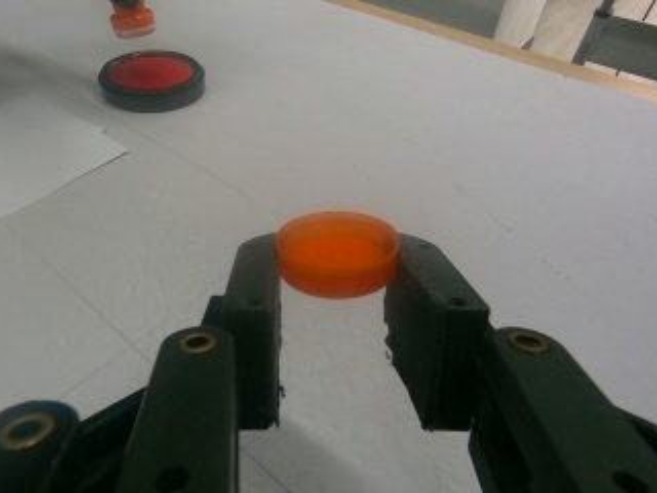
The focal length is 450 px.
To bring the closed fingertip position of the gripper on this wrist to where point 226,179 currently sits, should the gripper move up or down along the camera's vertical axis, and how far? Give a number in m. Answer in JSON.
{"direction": "up", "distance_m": 0.042}

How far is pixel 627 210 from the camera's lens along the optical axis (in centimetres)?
25.0

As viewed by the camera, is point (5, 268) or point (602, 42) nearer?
point (5, 268)

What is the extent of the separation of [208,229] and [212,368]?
5.96 inches

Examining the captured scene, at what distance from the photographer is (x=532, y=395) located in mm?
59

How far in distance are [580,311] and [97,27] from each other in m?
0.407

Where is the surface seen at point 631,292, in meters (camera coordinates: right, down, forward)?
(0.133, 0.020, 0.206)

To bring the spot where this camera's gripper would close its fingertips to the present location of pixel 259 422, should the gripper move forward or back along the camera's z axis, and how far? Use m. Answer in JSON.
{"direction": "back", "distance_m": 0.039}

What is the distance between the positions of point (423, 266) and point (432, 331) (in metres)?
0.016

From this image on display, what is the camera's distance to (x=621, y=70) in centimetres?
147.0

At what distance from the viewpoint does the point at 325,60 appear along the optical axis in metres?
0.357

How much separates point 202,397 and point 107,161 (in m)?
0.217

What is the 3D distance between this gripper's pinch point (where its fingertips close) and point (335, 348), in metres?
0.064

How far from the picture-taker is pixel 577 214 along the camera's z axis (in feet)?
0.801

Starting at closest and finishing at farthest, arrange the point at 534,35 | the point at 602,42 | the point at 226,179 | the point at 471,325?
the point at 471,325, the point at 226,179, the point at 602,42, the point at 534,35

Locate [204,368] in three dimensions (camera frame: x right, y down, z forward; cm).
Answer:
(-1.8, 1.7, 6.2)

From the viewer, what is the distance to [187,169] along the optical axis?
9.31 inches

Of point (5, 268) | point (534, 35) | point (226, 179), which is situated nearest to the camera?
point (5, 268)

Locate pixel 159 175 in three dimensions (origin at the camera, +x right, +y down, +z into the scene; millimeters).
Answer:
(-90, -38, 230)

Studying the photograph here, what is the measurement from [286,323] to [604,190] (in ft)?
0.666

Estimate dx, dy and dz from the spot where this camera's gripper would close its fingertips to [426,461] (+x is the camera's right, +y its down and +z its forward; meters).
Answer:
(0.030, 0.061, 0.029)

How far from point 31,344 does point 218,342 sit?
12.6 centimetres

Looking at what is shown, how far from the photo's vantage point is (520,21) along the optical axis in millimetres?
1632

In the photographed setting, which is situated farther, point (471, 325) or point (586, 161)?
point (586, 161)

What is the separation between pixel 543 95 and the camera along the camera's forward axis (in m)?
0.346

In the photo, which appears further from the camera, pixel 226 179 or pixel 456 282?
pixel 226 179

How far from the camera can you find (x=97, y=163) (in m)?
0.232
